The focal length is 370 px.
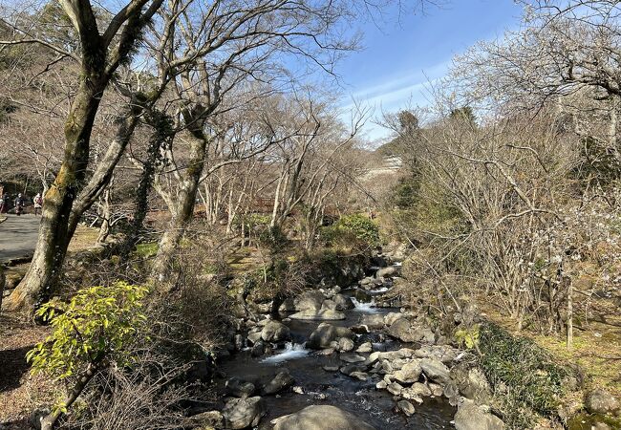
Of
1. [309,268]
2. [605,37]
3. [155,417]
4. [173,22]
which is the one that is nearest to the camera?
[155,417]

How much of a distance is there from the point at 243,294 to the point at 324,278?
194 inches

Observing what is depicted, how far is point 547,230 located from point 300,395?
19.0 ft

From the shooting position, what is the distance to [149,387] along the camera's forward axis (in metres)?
4.80

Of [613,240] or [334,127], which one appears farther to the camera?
[334,127]

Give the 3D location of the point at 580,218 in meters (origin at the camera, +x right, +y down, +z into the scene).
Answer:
(3.81, 0.05, 5.27)

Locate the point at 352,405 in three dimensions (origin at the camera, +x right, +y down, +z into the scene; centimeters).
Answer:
(85, 389, 761)

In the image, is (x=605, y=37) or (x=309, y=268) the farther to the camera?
(x=309, y=268)

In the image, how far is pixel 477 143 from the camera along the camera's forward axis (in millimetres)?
10016

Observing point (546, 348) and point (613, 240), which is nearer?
point (613, 240)

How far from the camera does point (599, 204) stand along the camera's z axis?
5441 mm

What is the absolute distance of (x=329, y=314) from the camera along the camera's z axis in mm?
13492

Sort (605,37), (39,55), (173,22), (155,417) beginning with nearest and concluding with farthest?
(155,417) → (605,37) → (173,22) → (39,55)

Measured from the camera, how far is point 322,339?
10805 millimetres

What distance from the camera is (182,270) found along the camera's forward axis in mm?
8250

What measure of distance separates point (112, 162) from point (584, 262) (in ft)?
36.1

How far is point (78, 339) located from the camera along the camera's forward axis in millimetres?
3646

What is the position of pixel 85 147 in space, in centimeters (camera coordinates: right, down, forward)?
(-474, -142, 787)

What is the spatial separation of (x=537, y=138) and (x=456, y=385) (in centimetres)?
661

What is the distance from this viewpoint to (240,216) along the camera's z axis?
20562 millimetres

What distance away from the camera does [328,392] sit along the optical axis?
823 cm

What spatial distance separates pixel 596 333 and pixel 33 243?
1802 centimetres

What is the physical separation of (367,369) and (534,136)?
745 centimetres
